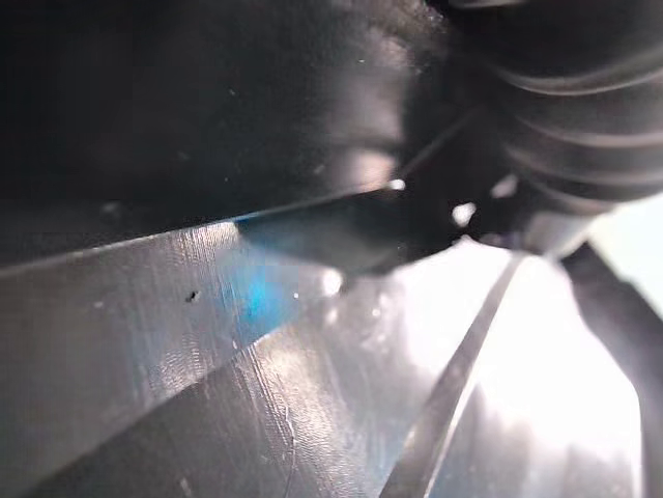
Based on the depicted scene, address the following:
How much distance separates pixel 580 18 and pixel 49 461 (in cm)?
14.9

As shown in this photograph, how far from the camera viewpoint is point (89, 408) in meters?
0.095

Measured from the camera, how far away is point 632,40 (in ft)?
0.137

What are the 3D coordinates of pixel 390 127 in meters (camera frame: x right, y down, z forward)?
(0.011, -0.030, 0.070)

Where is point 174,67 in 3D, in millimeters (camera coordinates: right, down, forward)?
(-40, -48, 77)

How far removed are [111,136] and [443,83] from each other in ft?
0.277

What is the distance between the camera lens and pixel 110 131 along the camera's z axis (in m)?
0.082

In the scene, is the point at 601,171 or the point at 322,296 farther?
the point at 322,296

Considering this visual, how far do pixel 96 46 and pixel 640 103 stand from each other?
0.324ft

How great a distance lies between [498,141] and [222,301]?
0.072m

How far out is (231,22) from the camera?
0.074 metres

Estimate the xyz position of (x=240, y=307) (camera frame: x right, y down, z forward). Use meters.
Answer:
(-0.024, 0.011, 0.075)

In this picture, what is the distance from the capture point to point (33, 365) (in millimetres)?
92

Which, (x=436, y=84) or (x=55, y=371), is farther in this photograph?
(x=55, y=371)

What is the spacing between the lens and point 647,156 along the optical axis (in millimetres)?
49

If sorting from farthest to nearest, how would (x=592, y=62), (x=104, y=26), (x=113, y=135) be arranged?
(x=113, y=135) → (x=104, y=26) → (x=592, y=62)

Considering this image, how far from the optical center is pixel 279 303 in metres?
0.083

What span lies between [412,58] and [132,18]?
0.158 ft

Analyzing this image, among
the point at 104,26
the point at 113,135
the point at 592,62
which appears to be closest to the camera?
the point at 592,62

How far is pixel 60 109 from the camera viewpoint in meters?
0.071

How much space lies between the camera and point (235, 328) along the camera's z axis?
0.074 metres

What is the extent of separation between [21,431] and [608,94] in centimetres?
14.9
